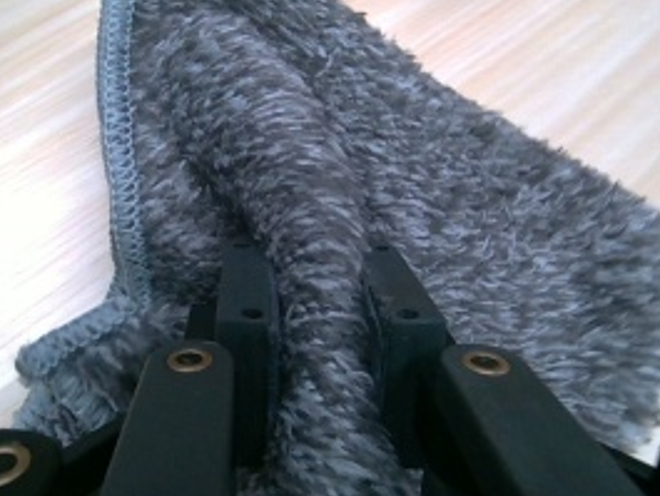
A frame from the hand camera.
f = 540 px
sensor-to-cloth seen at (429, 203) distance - 129mm
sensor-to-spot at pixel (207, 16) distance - 137mm
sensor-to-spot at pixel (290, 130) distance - 111mm
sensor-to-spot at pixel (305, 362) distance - 86mm
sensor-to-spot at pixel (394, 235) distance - 119mm
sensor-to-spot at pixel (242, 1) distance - 141mm
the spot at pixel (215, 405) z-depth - 61mm
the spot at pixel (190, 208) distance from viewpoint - 109mm
